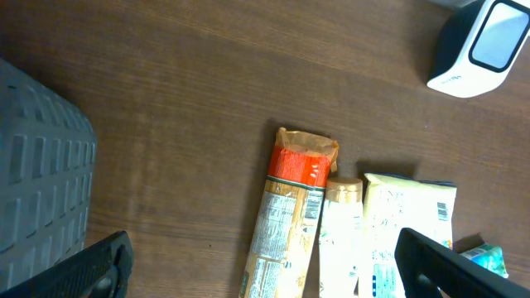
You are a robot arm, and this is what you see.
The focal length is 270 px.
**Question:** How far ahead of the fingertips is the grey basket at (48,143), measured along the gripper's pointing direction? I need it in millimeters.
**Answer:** 98 millimeters from the fingertips.

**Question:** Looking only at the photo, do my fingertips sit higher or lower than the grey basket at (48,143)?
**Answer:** In the photo, the fingertips appear lower than the grey basket at (48,143).

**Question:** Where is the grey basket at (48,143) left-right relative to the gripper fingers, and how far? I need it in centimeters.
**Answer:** That's 15 centimeters to the left.

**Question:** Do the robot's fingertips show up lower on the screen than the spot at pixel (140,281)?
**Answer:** No.

